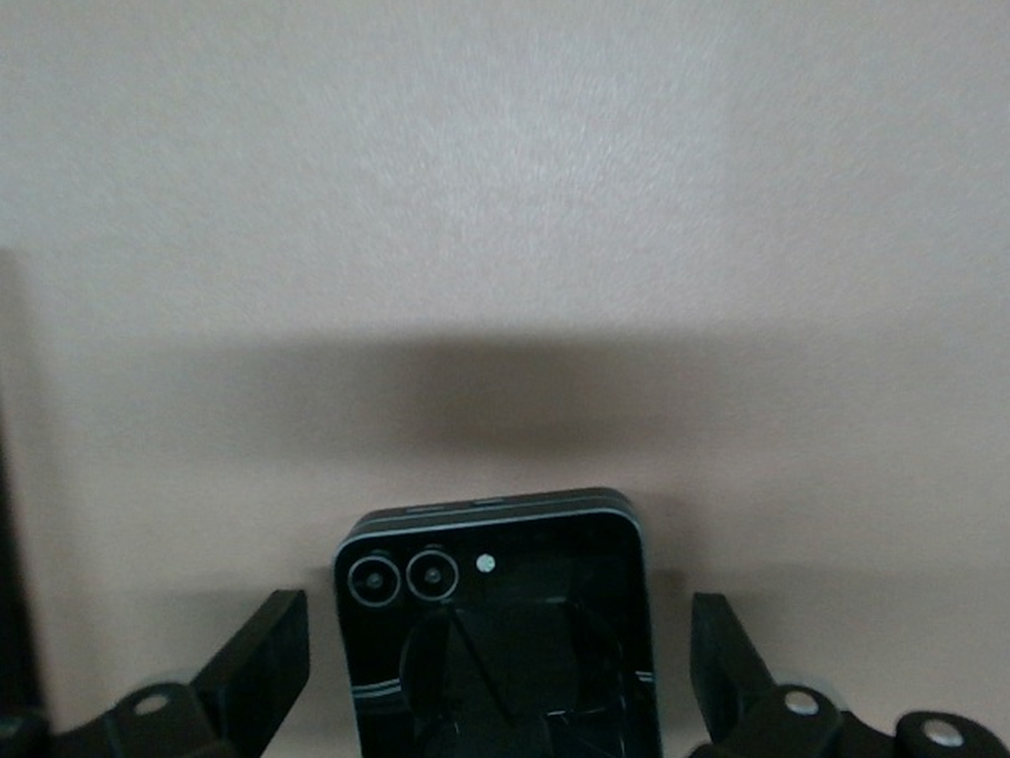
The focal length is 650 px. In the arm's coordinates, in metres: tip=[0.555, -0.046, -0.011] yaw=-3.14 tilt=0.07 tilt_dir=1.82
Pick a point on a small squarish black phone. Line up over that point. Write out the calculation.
Small squarish black phone: at (495, 623)
Where the gripper would land: (501, 608)
Gap right in the image ~ 0.000 m
Gap up in the image ~ 0.008 m, after correcting for the viewing angle (in raw pixels, the point is below the landing spot)
Image right, in the arm's axes = (cos(yaw), sin(yaw)) = (cos(-3.14), sin(-3.14)) = (-1.000, -0.002)
Image up, in the arm's axes = (-sin(yaw), cos(yaw)) = (0.002, -1.000)
Move = gap right * image right + gap up * image up = 0.000 * (-1.000, -0.002) + 0.008 * (0.002, -1.000) = (0.000, -0.008) m
Goal = tip + move = (0.555, -0.046) + (0.000, -0.008) = (0.555, -0.054) m
Distance to move = sqrt(0.000**2 + (-0.008)**2) = 0.008 m
Already lined up (within 0.02 m)? 0.008 < 0.02, so yes
